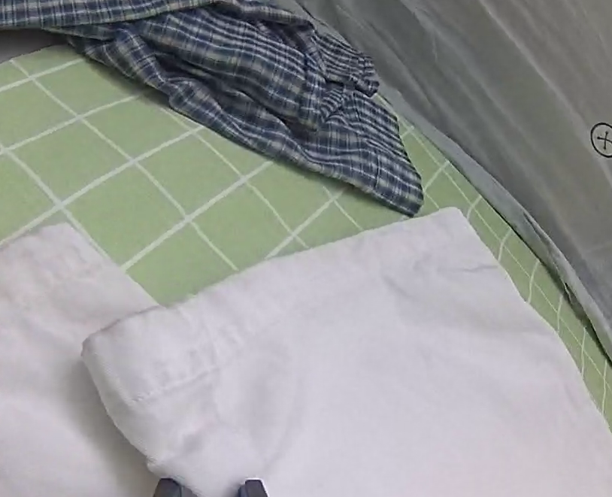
Operator: How much distance separates the camera from the spot at column 84, row 468?
Robot: approx. 161 millimetres
Operator: How much distance separates the camera from the spot at column 22, row 463?
Robot: approx. 150 millimetres
Operator: How much distance separates the camera from the spot at column 169, row 453?
Robot: approx. 146 millimetres
Operator: How much distance separates the camera from the spot at column 262, row 35?
Robot: approx. 322 millimetres
